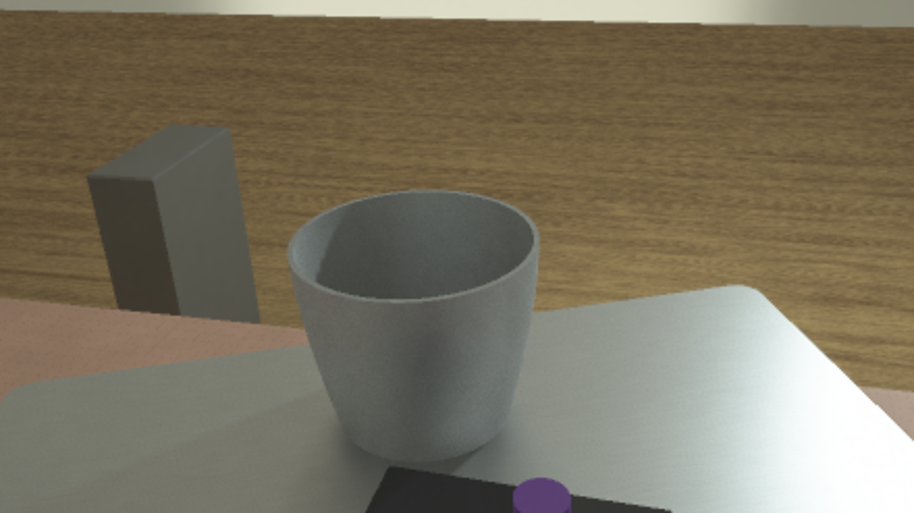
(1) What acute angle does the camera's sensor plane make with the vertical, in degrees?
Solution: ~27 degrees.
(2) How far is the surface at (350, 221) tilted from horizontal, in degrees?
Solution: ~87 degrees.
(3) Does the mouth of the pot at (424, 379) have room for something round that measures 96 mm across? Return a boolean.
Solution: True
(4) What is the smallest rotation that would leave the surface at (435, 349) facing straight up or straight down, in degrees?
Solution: ~84 degrees.
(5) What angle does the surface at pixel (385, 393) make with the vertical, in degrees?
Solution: ~10 degrees.
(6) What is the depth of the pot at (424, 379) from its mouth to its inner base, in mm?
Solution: ~115 mm.
